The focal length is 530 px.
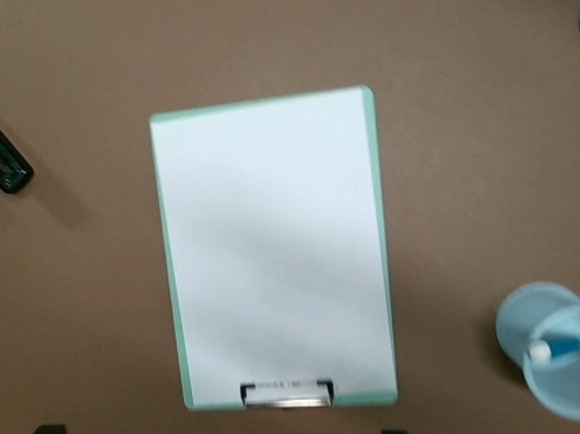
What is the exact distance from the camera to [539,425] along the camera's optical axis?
50.7 centimetres

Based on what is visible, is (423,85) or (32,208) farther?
(32,208)

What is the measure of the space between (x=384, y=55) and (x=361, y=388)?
322 millimetres

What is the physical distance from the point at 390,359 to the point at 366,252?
10.8 centimetres

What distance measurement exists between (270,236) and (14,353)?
1.062 feet

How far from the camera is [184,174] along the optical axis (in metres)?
0.536

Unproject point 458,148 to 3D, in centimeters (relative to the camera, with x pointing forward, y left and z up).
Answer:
(50.4, -15.6, 6.3)

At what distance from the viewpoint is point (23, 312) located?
0.568 meters

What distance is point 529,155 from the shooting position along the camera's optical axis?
19.55 inches

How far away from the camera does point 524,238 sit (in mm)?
501

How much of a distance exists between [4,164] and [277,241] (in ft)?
0.967

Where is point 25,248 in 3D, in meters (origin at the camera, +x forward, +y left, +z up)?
(0.563, 0.289, -0.034)

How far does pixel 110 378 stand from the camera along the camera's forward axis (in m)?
0.559

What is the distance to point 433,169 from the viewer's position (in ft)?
1.664

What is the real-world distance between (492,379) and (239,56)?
39.8 cm

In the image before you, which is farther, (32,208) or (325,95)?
(32,208)

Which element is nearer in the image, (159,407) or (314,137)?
(314,137)

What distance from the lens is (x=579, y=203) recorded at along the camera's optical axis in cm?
49.3

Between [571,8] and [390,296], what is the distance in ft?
0.991

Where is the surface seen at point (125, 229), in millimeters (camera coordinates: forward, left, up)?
(548, 172, -13)

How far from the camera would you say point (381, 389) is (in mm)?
522
